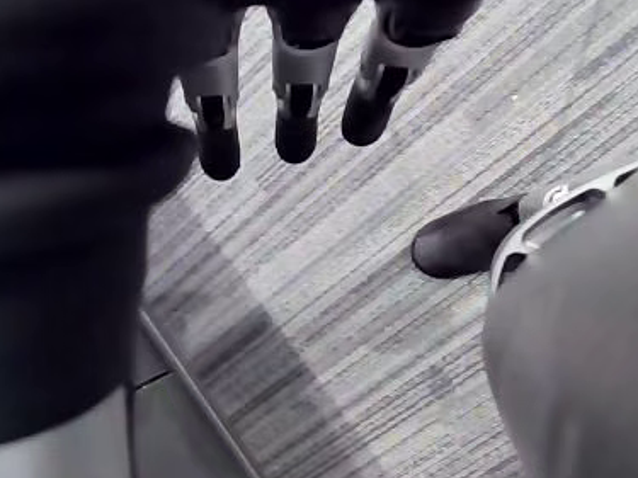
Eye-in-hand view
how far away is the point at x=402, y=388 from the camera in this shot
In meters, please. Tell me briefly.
From where the picture was taken, the point at x=402, y=388 is about 0.610 m away.

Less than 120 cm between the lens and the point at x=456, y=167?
yes

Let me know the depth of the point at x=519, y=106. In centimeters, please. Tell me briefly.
The camera sees the point at x=519, y=106 at a depth of 59.1 cm.

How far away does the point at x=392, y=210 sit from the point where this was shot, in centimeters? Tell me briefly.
The camera is separated from the point at x=392, y=210 by 61.0 cm.

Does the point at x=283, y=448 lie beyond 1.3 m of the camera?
no

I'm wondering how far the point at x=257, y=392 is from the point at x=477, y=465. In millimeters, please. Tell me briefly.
Between the point at x=477, y=465 and the point at x=257, y=392, the distance is 261 mm.

